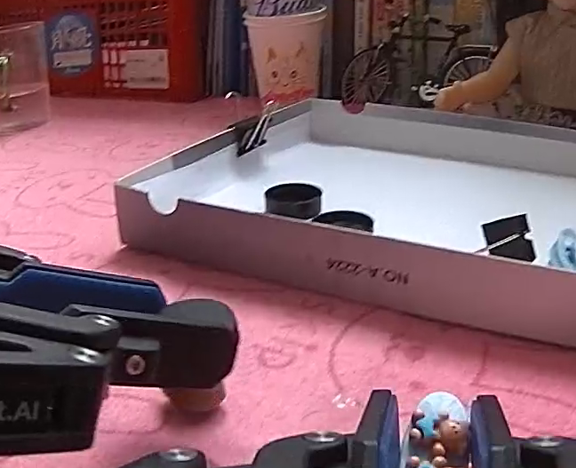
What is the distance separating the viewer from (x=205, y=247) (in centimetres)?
32.9

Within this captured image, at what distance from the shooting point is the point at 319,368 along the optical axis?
253 mm

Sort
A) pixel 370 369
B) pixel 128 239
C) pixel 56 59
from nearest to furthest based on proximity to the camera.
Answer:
1. pixel 370 369
2. pixel 128 239
3. pixel 56 59

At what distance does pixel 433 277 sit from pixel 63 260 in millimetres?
202

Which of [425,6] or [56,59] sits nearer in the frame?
[425,6]

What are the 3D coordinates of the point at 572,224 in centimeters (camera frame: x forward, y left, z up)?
(36.5, -16.6, 0.6)

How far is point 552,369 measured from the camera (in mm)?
242

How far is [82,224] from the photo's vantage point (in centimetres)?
39.6

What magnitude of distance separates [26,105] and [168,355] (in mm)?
539

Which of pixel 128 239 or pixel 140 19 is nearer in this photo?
pixel 128 239

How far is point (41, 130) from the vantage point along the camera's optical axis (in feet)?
2.06

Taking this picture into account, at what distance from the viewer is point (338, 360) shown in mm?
255

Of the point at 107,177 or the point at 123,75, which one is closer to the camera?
the point at 107,177

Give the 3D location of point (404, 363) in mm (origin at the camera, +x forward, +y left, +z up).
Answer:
(254, -45, -51)

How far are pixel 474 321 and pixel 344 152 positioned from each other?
0.25m

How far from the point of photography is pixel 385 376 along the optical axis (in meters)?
0.25

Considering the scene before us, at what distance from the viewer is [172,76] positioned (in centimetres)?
70.9

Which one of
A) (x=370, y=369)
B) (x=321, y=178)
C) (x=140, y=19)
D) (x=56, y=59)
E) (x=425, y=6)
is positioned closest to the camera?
(x=370, y=369)

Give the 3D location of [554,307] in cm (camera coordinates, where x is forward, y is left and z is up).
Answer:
(24.8, -10.5, -3.0)

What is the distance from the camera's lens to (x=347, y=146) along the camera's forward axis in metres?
0.52

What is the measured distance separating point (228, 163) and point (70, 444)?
1.088 feet

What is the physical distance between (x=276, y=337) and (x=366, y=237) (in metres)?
0.06

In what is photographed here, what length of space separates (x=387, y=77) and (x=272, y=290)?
38.3cm
